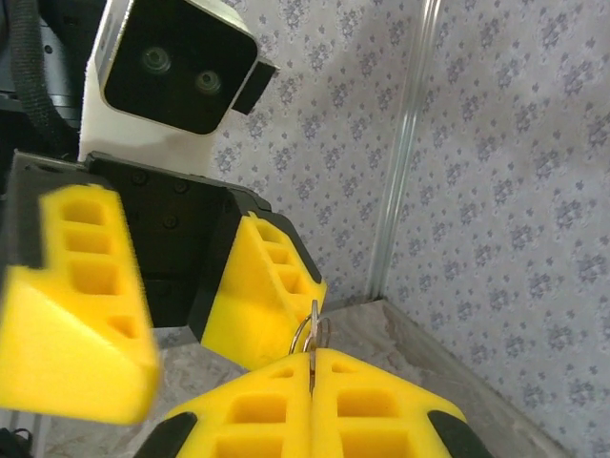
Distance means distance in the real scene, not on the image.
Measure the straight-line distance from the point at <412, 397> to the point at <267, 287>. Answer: About 6.7 cm
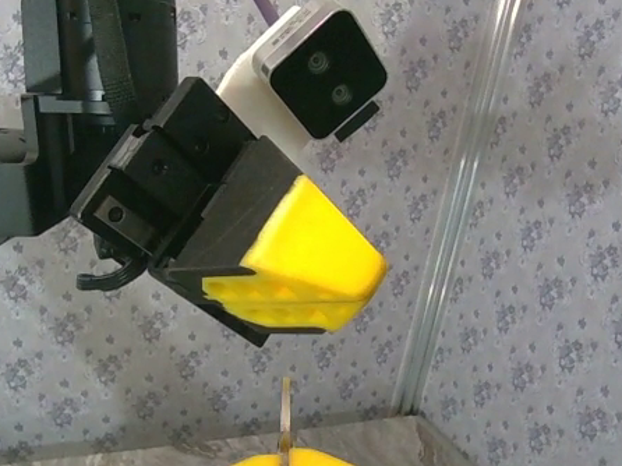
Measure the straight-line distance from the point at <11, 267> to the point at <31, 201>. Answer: About 46.4 cm
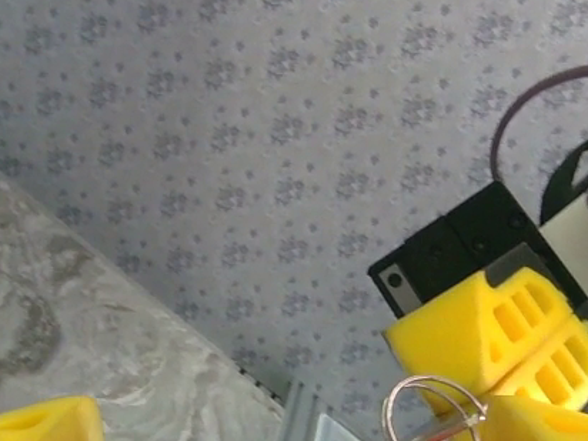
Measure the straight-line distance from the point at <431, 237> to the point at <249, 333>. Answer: About 68.3 cm
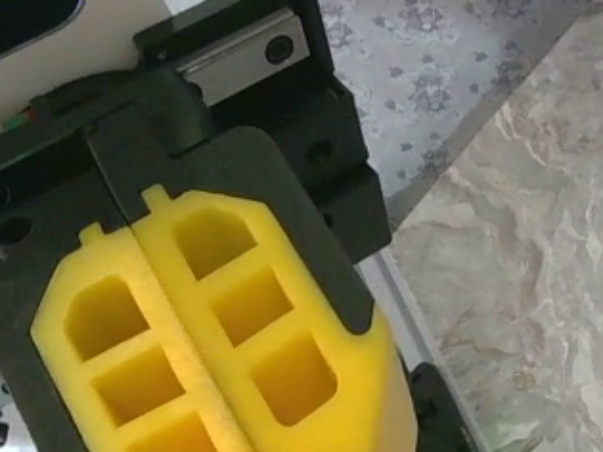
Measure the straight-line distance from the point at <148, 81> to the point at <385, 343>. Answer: About 6.3 cm
